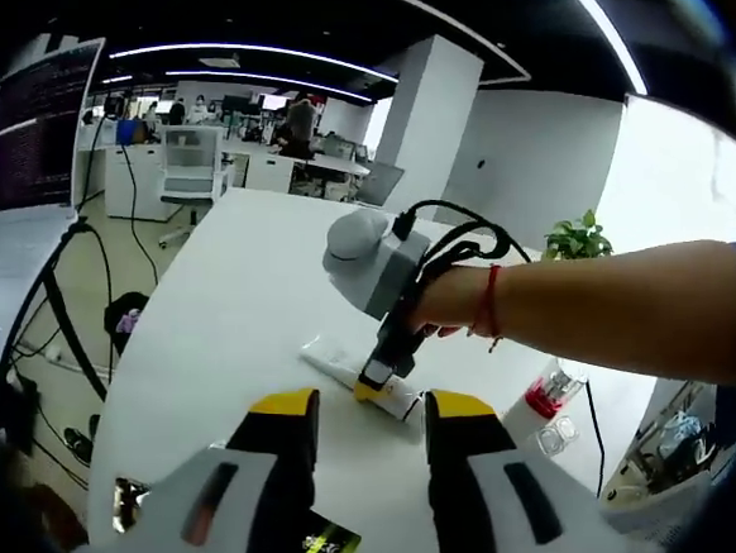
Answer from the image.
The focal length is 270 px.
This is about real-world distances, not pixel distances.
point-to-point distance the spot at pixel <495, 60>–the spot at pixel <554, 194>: 205.3 centimeters
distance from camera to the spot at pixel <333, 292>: 47.5 centimeters
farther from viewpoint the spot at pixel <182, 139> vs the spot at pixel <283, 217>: the spot at pixel <182, 139>
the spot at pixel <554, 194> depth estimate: 229.8 centimeters
